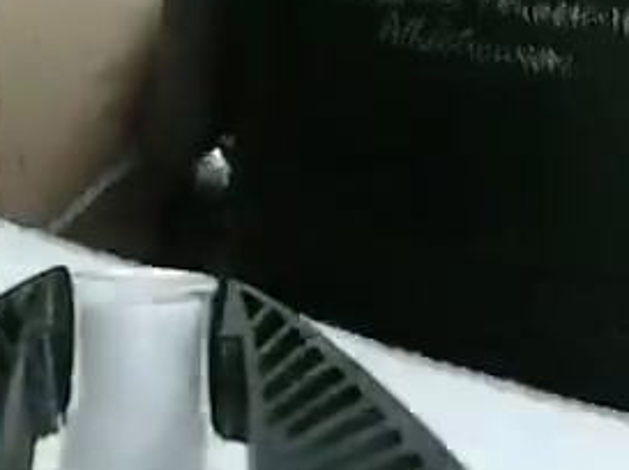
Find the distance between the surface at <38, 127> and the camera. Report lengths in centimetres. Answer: About 135.8cm.
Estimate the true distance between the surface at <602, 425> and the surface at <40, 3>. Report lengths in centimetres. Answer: About 92.9cm.
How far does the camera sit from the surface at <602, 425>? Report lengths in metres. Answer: About 0.558m.
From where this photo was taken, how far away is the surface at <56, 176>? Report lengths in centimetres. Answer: About 145.1cm.
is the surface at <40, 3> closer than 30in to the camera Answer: No.
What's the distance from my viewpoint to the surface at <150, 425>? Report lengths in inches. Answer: About 5.4in.
